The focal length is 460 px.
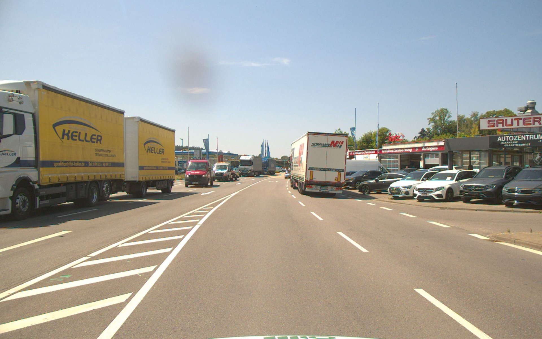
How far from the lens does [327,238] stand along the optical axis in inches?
433

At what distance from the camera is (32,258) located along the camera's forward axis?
7856mm

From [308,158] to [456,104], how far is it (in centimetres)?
3846

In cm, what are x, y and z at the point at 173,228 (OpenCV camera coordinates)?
(-271, 155, 1210)

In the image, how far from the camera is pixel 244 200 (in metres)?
23.7

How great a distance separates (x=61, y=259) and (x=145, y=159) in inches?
653

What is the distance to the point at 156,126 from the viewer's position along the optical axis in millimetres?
26281

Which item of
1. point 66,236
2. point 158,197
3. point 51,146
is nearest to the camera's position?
point 66,236

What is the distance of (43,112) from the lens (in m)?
14.2

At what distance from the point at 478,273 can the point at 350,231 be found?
5.41 meters

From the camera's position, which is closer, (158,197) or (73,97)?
(73,97)

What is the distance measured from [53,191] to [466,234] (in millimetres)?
12847

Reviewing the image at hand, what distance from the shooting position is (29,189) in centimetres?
1353

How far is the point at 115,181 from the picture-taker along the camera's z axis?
2010 centimetres

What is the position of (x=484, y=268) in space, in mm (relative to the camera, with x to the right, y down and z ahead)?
(3514, 1625, 7670)

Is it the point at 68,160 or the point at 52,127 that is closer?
the point at 52,127

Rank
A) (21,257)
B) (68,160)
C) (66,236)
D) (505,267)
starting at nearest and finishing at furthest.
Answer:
(505,267), (21,257), (66,236), (68,160)

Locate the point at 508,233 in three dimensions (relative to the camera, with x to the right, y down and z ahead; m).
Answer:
(6.07, 1.65, 11.85)

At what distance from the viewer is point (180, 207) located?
1876 cm

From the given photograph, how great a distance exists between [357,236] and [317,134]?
1727cm

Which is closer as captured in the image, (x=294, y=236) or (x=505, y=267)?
(x=505, y=267)

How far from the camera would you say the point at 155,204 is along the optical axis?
20.4 metres

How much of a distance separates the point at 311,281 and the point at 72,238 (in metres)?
6.38
